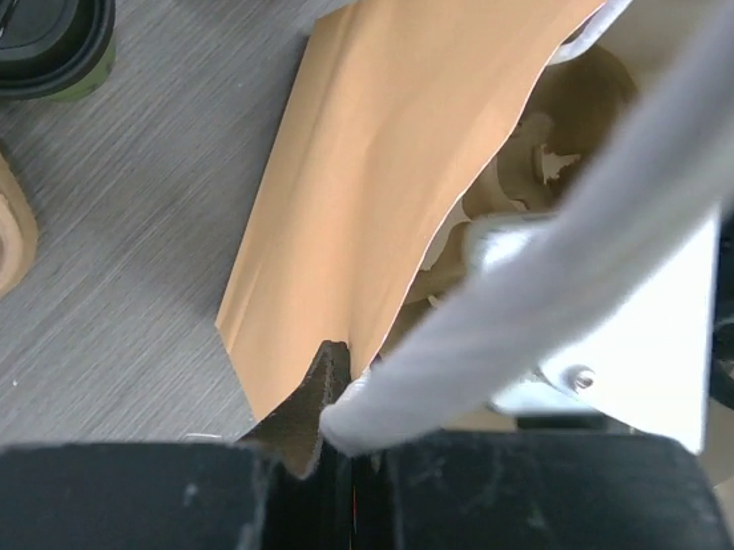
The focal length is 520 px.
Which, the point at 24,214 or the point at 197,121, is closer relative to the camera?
the point at 24,214

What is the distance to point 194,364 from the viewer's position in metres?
0.36

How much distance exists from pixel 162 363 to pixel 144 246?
81mm

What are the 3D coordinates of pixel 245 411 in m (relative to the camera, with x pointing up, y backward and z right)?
(-0.099, -0.377, -0.089)

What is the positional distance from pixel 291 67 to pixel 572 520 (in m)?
0.36

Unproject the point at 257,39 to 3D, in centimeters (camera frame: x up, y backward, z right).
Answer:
(15.4, -34.2, -7.2)

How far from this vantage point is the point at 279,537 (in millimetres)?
41

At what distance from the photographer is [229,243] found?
356mm

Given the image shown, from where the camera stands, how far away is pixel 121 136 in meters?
0.33

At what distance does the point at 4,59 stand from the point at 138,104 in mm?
127

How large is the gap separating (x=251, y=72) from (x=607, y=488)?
35.6 centimetres

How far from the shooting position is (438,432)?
36 mm

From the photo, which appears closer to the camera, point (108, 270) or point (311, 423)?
point (311, 423)

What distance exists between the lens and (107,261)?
33.4 cm

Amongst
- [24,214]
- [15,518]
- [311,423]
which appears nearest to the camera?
[15,518]

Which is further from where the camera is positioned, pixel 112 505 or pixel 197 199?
pixel 197 199

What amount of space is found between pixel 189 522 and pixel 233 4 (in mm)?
365

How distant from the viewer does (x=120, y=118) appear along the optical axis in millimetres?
324

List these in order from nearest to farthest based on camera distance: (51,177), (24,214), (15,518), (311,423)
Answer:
(15,518), (311,423), (24,214), (51,177)

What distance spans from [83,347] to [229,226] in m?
0.12

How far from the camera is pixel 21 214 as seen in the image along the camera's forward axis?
0.884ft

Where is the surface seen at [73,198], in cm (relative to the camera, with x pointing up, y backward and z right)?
(4.8, -32.3, -18.3)

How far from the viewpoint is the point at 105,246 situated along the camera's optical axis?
0.33 metres
